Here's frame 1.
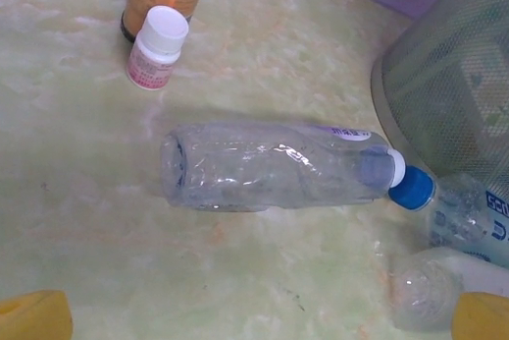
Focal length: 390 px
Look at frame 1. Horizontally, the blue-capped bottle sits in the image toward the right.
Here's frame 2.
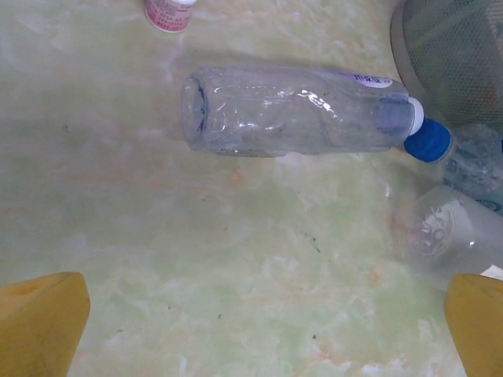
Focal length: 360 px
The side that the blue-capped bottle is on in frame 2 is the right.
